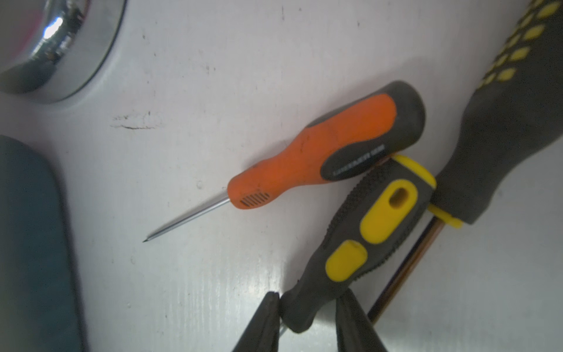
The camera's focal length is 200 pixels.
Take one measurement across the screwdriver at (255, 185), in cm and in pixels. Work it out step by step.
Physical span ≈ 15.6 cm
Endpoints: (147, 237), (423, 105)
Span in pixels = sqrt((423 - 147)^2 + (237 - 105)^2) = 306 px
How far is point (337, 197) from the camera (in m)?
0.096
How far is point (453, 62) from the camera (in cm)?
8.0
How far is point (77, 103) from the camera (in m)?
0.124
